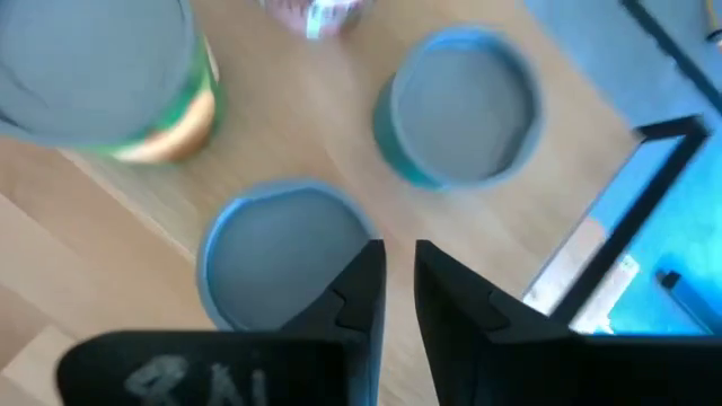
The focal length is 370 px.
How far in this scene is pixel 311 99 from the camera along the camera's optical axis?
16.6 cm

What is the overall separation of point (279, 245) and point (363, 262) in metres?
0.053

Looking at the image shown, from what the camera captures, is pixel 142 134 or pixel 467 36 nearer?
pixel 142 134

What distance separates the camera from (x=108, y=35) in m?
0.101

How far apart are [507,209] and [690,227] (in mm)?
1830

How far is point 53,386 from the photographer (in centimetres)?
26.9

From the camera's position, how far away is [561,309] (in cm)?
15.3

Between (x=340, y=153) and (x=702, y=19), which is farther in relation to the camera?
(x=702, y=19)

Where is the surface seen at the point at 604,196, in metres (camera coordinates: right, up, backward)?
(0.129, 0.004, -0.192)

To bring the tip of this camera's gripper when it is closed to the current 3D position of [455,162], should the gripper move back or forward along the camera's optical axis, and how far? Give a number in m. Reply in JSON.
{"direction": "forward", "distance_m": 0.042}

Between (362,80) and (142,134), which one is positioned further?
(362,80)

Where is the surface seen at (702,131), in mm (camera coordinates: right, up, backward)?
(159, 34, -168)

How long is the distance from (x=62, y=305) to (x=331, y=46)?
27.6cm

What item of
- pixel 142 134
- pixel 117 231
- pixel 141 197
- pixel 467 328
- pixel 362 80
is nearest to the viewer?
pixel 467 328

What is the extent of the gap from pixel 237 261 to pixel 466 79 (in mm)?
116

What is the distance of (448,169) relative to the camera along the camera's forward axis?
0.491 ft

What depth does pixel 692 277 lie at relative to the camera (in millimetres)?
1478

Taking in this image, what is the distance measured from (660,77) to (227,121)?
5.782 feet

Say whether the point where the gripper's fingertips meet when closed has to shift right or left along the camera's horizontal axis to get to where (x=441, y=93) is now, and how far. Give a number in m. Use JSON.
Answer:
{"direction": "right", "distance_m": 0.023}

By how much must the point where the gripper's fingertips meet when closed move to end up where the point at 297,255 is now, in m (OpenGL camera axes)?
(-0.034, 0.000, -0.026)

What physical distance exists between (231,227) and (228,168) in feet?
0.123

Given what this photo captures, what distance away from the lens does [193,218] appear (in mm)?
154

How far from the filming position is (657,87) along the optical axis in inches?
54.02

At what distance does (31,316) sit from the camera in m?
0.267

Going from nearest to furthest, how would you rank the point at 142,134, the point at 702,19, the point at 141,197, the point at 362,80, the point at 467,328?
the point at 467,328 → the point at 142,134 → the point at 141,197 → the point at 362,80 → the point at 702,19

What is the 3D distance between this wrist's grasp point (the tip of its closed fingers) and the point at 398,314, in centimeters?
7.0

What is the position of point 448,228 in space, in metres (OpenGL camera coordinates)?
(0.043, -0.012, -0.176)
